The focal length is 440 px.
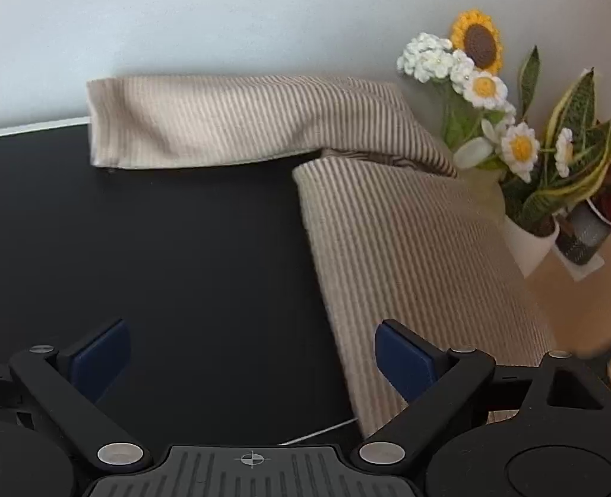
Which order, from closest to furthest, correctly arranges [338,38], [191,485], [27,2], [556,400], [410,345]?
[191,485]
[556,400]
[410,345]
[27,2]
[338,38]

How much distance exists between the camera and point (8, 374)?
0.078m

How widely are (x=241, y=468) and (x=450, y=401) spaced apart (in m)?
0.043

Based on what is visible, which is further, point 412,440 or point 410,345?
point 410,345

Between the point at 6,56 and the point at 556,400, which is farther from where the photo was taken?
the point at 6,56

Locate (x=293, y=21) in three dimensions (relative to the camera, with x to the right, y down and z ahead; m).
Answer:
(-0.006, -0.185, 0.328)

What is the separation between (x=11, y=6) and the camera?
21.8 centimetres

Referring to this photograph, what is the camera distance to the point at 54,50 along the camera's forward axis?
0.856ft

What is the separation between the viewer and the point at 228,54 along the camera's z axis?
0.329 meters

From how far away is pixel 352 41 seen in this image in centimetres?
36.3

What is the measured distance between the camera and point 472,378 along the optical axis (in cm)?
8.9

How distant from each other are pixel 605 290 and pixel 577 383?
0.662 meters

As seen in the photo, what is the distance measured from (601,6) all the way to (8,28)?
0.670 m

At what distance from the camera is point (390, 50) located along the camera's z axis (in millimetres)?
386

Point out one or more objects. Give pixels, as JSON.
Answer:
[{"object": "beige striped garment", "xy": [402, 234]}, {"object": "black board", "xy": [107, 253]}]

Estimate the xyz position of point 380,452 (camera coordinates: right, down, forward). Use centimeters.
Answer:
(1.3, 3.4, 6.7)

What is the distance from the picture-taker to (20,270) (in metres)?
0.204

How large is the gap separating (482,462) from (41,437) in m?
0.073
